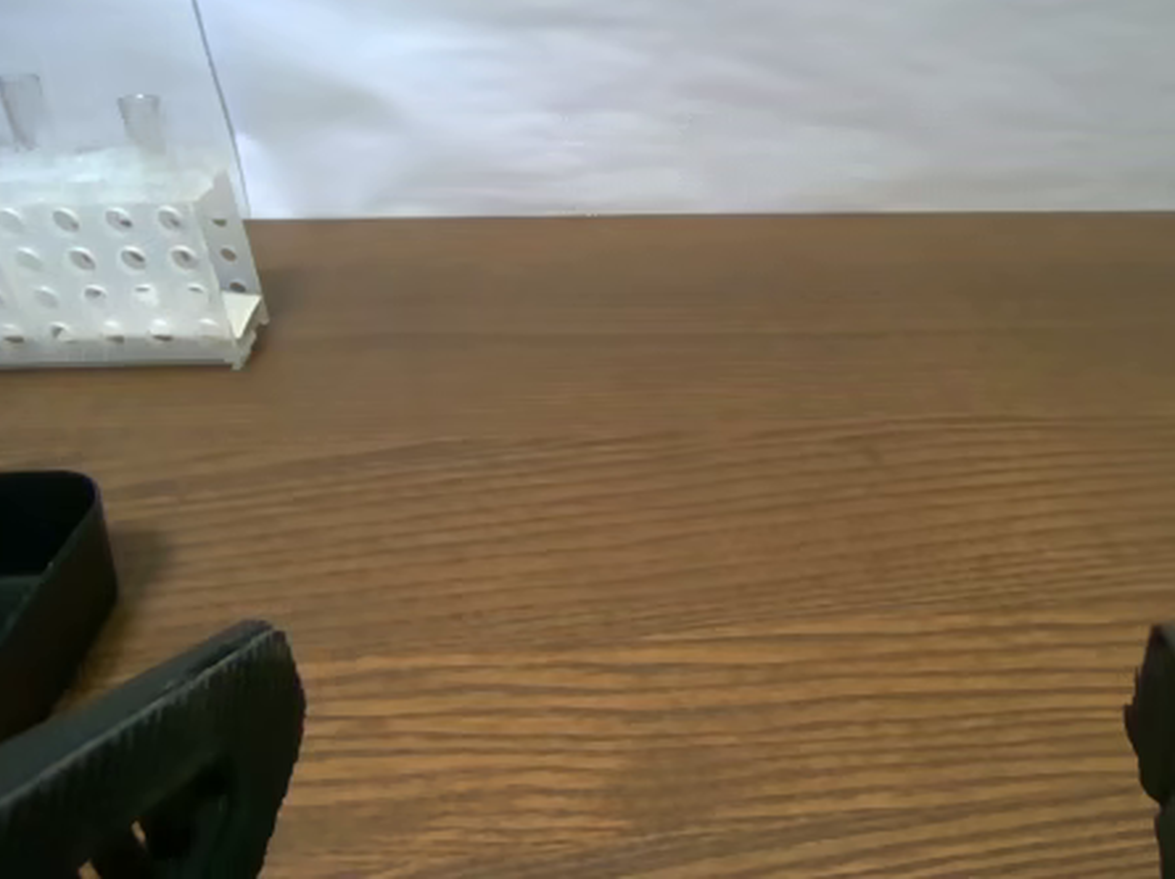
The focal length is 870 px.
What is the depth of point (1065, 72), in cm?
60.7
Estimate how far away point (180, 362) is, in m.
0.43
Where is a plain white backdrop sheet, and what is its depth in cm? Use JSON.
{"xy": [508, 72], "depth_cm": 55.3}
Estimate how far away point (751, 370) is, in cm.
45.7
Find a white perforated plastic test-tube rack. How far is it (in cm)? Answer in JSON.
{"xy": [56, 260], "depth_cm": 39.3}
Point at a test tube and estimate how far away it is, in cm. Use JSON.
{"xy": [19, 85], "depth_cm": 50.9}
